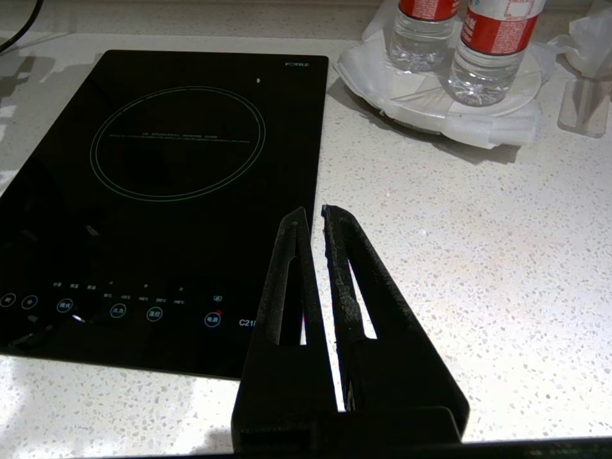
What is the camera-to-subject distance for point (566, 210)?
15.26 inches

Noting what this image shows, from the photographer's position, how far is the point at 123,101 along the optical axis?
0.481 m

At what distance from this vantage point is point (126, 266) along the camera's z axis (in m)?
0.339

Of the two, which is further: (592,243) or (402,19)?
(402,19)

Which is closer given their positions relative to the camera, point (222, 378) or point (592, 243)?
point (222, 378)

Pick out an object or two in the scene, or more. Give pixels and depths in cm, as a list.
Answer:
- counter (516, 255): 35.6 cm

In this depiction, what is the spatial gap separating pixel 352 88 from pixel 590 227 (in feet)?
0.860

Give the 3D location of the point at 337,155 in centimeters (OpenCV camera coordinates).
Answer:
(3.1, -7.6, 42.9)

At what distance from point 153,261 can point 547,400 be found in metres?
0.311

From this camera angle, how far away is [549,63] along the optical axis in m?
0.479

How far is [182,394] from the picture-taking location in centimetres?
28.2

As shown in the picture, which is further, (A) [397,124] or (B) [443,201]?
(A) [397,124]

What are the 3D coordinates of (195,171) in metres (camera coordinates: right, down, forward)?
(-0.112, -0.058, 0.407)

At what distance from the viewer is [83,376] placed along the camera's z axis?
288mm

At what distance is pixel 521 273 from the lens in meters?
0.345

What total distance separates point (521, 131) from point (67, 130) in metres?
0.470

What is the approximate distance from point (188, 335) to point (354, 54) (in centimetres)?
34.8

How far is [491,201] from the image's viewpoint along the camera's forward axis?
39.3cm
